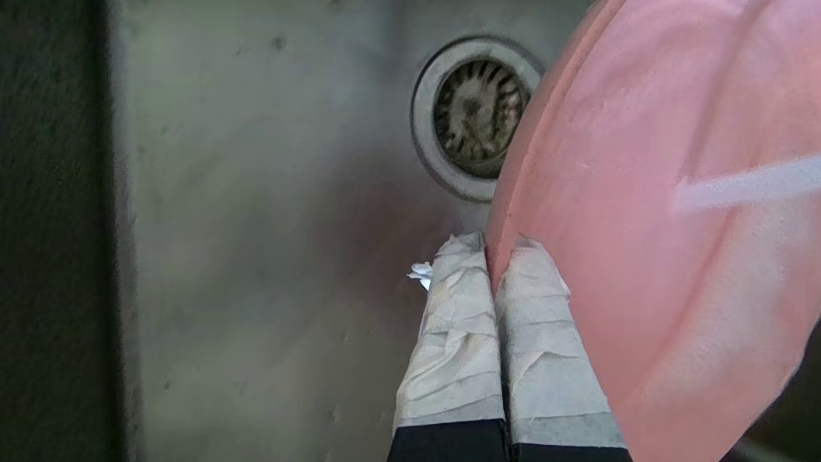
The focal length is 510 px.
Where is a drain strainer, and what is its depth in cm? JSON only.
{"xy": [480, 78], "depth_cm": 38.8}
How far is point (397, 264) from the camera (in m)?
0.38
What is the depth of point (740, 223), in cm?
18.4
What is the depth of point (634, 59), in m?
0.14
